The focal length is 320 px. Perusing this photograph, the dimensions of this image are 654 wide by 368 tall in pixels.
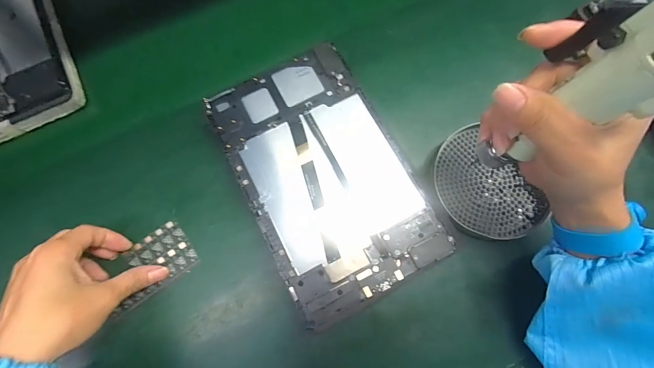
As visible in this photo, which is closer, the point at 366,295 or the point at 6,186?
the point at 366,295

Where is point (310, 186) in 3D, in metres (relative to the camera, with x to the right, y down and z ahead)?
(-0.016, 0.003, 0.299)

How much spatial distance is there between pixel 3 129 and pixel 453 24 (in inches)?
19.69

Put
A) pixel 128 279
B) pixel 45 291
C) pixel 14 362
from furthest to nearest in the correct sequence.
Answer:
1. pixel 128 279
2. pixel 45 291
3. pixel 14 362

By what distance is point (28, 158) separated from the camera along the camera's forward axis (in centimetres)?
34.8

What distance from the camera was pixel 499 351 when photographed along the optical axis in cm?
28.7

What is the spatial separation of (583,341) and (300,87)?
321 millimetres

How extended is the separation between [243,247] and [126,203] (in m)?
0.135

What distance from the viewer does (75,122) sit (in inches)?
13.87

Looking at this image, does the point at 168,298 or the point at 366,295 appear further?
the point at 168,298

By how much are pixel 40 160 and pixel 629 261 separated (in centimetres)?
53.1

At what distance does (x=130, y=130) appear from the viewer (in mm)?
354

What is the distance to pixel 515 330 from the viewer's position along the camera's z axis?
0.949 feet

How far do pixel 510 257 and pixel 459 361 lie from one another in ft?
0.349

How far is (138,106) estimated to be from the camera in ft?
1.203

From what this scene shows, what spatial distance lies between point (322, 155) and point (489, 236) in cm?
17.7

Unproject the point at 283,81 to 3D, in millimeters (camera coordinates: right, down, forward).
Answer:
(-45, -106, 327)

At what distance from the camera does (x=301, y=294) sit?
27.5cm

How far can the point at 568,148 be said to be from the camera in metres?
0.176

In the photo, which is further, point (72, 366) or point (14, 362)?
point (72, 366)

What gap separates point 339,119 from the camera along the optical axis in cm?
31.7

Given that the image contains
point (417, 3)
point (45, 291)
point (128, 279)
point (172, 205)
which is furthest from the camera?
point (417, 3)

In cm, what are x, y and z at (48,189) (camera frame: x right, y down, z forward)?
(-29.7, 0.6, 33.9)
